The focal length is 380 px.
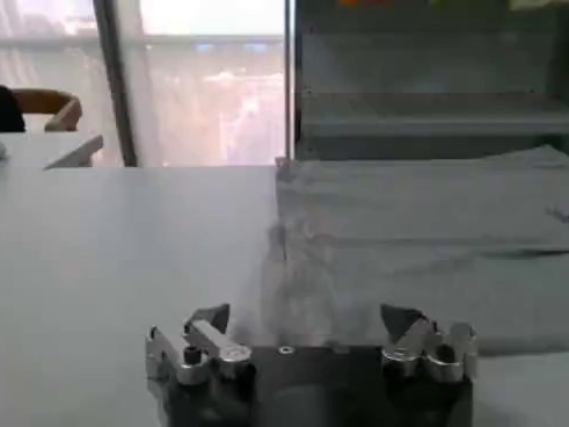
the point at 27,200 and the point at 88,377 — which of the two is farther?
the point at 27,200

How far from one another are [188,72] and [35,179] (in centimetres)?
119.3

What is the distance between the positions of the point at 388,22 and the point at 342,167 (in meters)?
0.993

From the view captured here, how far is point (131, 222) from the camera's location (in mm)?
359

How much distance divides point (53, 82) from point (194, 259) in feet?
5.469

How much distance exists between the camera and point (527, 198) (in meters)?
0.400

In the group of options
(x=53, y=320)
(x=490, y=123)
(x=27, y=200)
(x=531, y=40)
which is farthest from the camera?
(x=531, y=40)

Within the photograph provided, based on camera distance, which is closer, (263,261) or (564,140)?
(263,261)

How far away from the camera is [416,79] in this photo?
1.339 metres

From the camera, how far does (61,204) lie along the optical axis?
1.303ft

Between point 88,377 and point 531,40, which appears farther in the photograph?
point 531,40

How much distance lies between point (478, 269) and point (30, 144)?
2.162 feet

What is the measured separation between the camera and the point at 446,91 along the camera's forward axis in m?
1.361

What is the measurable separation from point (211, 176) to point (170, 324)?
0.859 feet

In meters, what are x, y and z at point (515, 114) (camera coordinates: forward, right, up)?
(1.089, 0.658, 0.283)

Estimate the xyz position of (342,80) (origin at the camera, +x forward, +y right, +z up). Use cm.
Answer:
(133.5, 20.1, 46.1)

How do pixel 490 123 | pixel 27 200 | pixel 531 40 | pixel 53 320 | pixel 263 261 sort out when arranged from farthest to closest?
pixel 531 40
pixel 490 123
pixel 27 200
pixel 263 261
pixel 53 320

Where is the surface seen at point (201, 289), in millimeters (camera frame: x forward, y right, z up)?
(263, -58, -52)

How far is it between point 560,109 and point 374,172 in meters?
1.024

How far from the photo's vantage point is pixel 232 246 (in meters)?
0.316

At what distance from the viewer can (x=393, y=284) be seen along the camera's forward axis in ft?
0.875

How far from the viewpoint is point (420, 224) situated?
0.350m

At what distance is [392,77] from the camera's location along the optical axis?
133.3 cm
